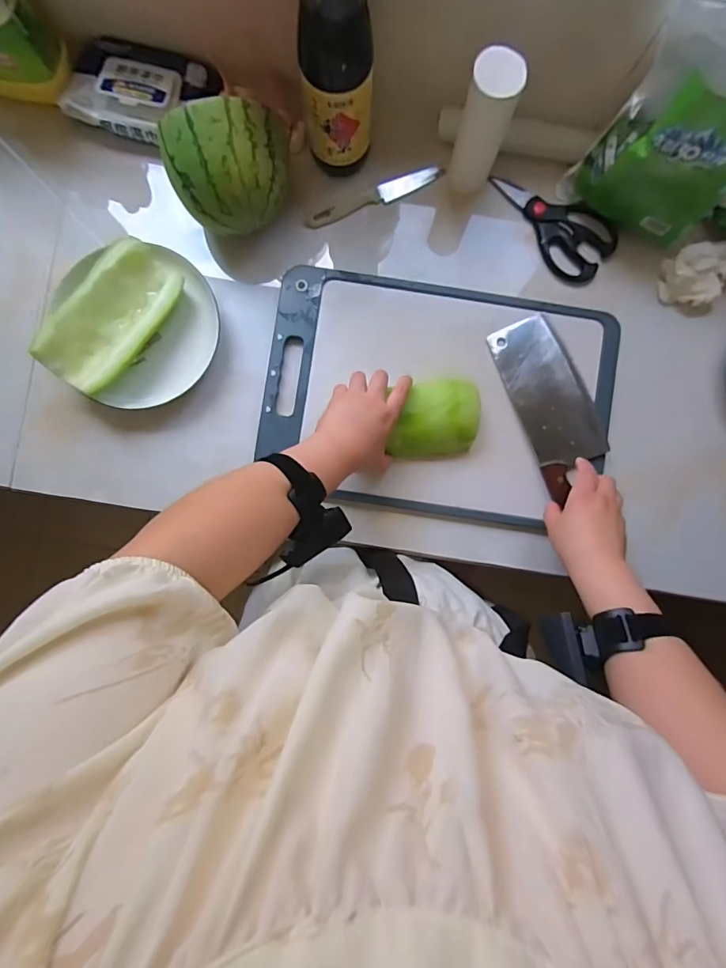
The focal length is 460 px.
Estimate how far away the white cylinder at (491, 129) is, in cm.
50.7
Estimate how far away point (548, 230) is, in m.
0.577
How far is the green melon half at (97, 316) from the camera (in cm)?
53.4
